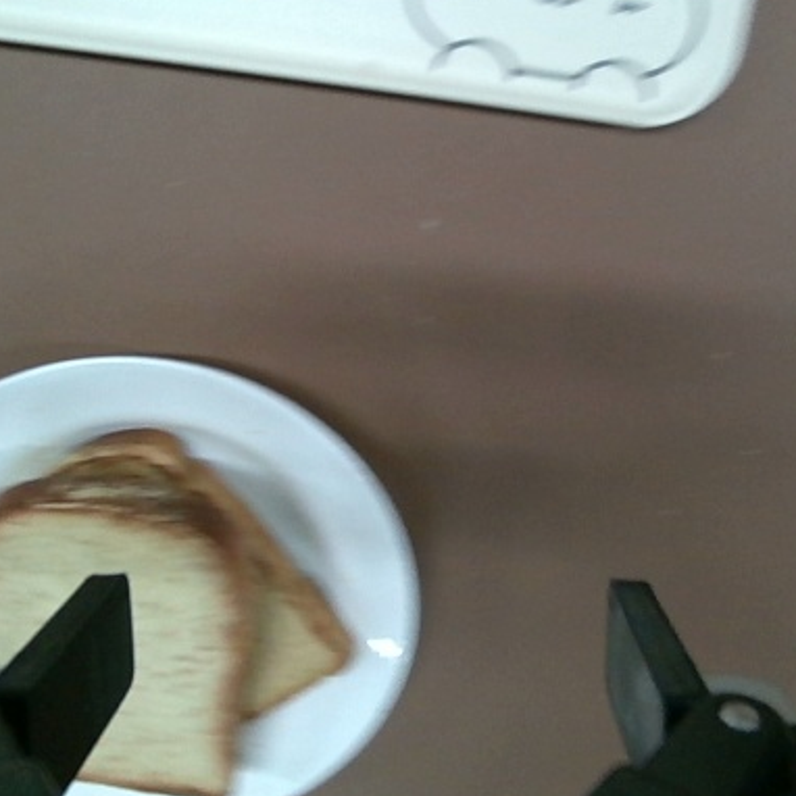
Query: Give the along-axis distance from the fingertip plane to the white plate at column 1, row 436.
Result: 0.150 metres
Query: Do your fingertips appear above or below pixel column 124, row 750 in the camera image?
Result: above
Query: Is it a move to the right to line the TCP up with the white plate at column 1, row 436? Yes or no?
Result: no
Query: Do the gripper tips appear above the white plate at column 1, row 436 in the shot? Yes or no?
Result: no
